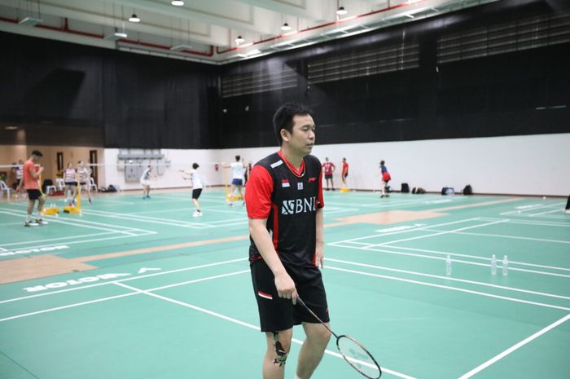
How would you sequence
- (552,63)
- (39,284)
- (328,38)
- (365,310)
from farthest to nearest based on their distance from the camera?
(328,38)
(552,63)
(39,284)
(365,310)

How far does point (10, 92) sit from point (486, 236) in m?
27.5

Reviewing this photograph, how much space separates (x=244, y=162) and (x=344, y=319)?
105ft

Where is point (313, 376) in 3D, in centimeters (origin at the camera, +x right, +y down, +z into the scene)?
(25, 161, 422)

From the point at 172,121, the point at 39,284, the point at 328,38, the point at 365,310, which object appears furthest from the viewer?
the point at 172,121

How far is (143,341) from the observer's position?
5.11 metres

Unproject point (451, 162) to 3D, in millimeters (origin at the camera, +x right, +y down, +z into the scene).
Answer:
(9100, -1468, 26766)

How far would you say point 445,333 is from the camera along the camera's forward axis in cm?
522

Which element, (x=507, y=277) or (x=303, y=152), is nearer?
(x=303, y=152)

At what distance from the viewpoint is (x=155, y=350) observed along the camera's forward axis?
486 cm

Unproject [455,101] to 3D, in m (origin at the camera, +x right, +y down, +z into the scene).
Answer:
(9.10, -4.69, 26.12)

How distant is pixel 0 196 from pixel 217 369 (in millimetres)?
29254

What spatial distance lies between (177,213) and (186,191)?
14350mm

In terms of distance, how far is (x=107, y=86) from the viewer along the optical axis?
3281cm

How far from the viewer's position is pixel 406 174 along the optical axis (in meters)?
28.8

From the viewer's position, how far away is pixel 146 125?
35.0 metres

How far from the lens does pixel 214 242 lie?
11.5 meters

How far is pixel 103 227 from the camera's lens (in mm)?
14406

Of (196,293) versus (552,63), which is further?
(552,63)

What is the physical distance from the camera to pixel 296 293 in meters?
3.11

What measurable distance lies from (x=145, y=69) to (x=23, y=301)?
99.8 feet

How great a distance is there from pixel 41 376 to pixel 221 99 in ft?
119

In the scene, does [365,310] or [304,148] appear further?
[365,310]
